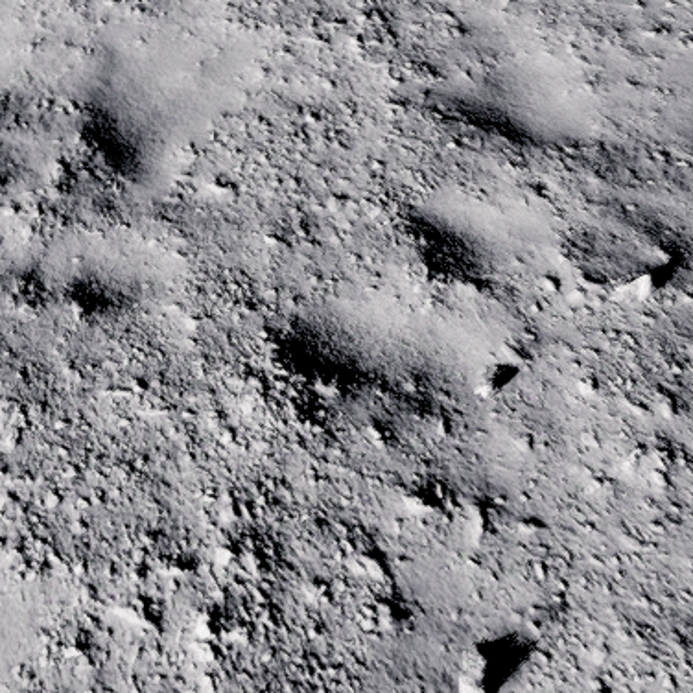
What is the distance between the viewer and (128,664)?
2212mm

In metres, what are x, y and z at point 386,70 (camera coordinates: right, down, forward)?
(0.25, -1.93, 4.39)

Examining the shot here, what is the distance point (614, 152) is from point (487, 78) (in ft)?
3.36

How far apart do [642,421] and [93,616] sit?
263 centimetres

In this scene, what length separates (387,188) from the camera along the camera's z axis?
12.4 feet

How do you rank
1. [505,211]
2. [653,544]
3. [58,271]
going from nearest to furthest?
1. [653,544]
2. [58,271]
3. [505,211]

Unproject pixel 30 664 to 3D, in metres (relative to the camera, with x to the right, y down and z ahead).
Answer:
(-1.29, 1.30, 2.19)

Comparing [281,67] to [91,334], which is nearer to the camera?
[91,334]

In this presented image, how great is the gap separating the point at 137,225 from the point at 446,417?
218 centimetres

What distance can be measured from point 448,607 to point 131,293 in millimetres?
2305

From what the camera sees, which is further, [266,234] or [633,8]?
[633,8]

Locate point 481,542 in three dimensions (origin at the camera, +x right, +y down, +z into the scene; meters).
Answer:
(0.57, 0.85, 2.54)

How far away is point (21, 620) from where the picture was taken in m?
2.29

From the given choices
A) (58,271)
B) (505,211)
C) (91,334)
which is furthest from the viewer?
(505,211)

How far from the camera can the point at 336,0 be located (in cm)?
486

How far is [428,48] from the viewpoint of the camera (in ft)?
14.8

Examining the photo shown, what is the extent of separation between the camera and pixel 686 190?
3.78 metres

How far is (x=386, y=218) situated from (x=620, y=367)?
1525 millimetres

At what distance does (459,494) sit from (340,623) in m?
0.77

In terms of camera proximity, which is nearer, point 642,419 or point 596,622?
point 596,622

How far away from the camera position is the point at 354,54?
449 cm

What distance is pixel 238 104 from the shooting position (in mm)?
4194

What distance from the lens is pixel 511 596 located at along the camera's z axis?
242cm
